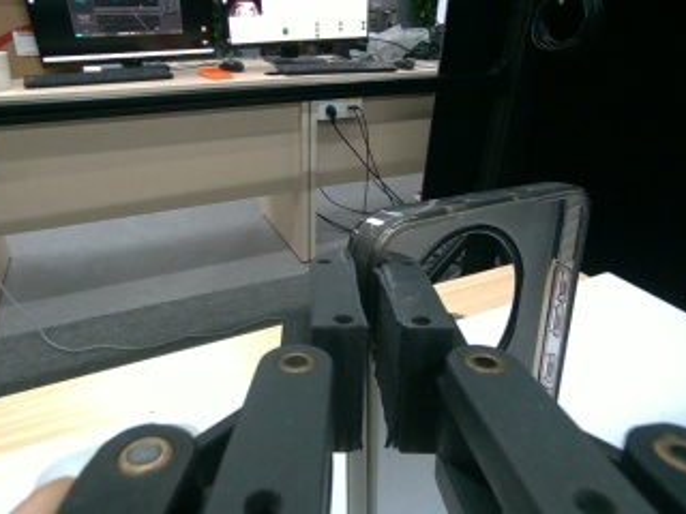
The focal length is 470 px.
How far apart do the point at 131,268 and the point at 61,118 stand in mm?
1047

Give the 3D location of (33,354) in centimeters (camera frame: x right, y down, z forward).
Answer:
(-99.4, 31.3, 144.0)

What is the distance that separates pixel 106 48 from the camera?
1596 mm

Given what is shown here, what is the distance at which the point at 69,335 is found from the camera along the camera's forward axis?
1529 mm

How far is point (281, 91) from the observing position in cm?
116.3

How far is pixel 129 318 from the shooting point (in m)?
1.61

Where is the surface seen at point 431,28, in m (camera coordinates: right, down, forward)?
(0.367, -0.948, 1.942)

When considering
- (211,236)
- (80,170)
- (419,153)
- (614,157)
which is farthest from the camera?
(211,236)

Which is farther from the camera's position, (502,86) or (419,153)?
(419,153)

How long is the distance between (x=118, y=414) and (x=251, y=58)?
1686 millimetres

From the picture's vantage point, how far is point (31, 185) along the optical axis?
1.40 metres

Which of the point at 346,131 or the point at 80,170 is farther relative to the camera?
the point at 346,131

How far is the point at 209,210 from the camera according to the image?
2.43 m

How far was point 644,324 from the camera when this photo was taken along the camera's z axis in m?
0.55

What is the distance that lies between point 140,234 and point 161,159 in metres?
0.79

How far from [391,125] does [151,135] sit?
86.4cm

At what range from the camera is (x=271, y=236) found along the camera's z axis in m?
2.18
